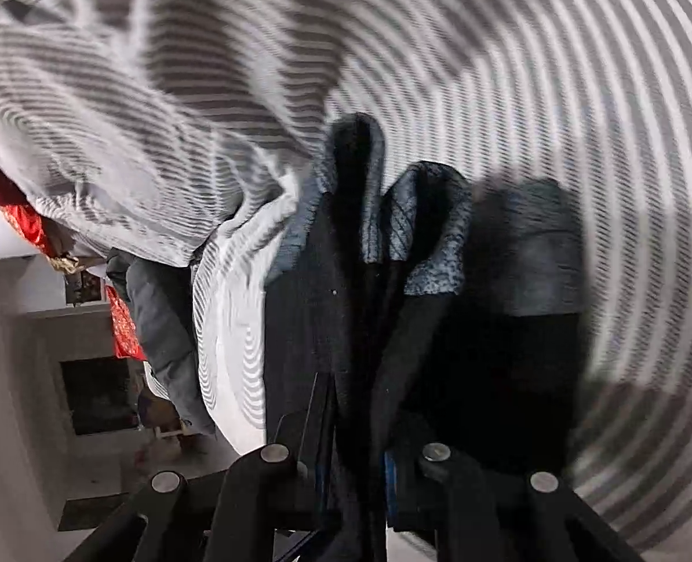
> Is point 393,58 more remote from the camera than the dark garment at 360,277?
Yes
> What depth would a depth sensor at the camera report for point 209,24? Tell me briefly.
It's roughly 19.5 cm from the lens.
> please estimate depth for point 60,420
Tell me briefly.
Point 60,420 sits about 339.5 cm away.
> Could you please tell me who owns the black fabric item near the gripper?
I'm sorry, but the photo can't show who owns it.
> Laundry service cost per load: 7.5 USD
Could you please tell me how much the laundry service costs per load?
7.5 USD
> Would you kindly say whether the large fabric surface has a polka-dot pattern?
No, it has a striped pattern.
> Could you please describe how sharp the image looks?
The image looks somewhat soft and grainy rather than crisp.
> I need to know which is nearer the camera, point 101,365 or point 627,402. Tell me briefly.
Point 627,402 is the nearer one.
